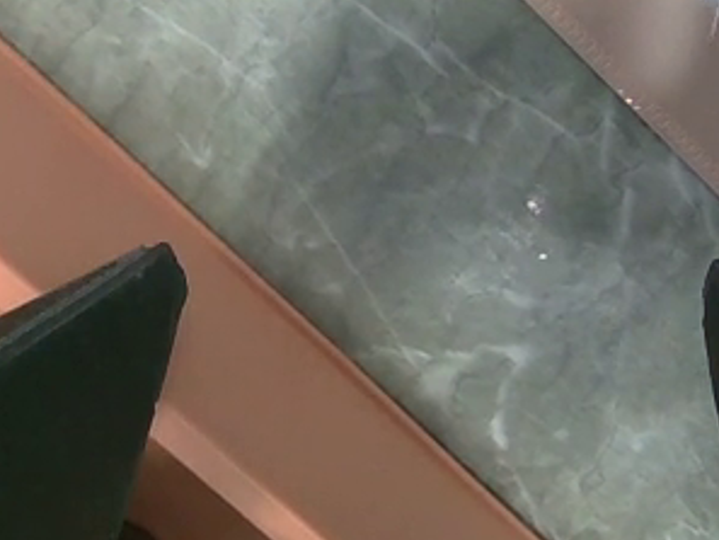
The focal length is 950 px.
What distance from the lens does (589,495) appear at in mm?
193

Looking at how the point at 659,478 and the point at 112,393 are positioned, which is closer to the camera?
the point at 112,393

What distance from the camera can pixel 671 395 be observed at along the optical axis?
0.18 m

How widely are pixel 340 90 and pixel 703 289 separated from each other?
7.4 centimetres

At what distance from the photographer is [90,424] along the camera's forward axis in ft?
0.41

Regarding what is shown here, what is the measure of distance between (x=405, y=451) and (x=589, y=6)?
9.1 centimetres

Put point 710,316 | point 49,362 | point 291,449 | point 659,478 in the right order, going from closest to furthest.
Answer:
point 49,362
point 710,316
point 291,449
point 659,478

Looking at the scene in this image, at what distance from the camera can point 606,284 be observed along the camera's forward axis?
170 mm

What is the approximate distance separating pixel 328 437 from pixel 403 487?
0.060 feet

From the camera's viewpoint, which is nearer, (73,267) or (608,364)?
(73,267)

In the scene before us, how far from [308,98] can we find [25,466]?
0.264 feet

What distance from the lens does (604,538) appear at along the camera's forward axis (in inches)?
7.78

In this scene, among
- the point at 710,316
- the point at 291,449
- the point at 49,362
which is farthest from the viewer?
the point at 291,449

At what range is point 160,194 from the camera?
179 millimetres

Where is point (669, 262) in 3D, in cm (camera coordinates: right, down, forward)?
(5.5, -0.1, 16.5)

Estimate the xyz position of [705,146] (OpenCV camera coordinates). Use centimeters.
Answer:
(5.8, -2.1, 15.3)

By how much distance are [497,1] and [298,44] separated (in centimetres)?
3.5

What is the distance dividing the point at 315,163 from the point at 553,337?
55 mm

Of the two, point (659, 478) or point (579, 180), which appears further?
point (659, 478)

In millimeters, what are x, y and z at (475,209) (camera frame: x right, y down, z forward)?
(21, -11, 168)

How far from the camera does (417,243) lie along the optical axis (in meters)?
0.17

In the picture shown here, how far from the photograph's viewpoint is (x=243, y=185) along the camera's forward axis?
0.18 meters

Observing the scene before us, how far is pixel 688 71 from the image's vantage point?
14.7 centimetres
